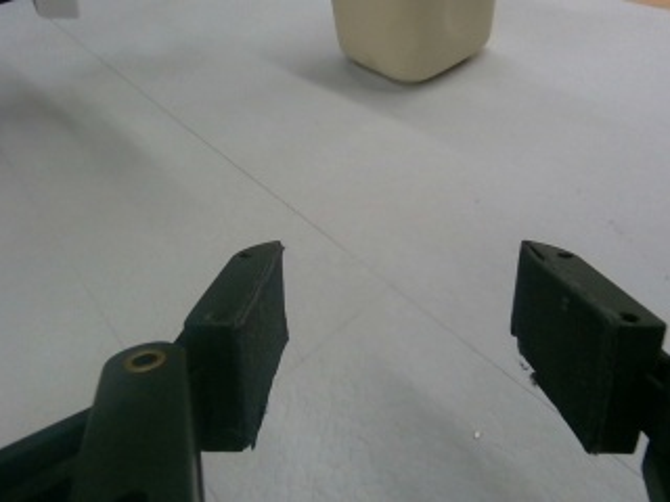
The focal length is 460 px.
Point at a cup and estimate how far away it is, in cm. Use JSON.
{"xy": [413, 36], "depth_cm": 24.8}
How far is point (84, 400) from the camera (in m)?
0.161
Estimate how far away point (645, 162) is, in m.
0.213
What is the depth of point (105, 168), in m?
0.254
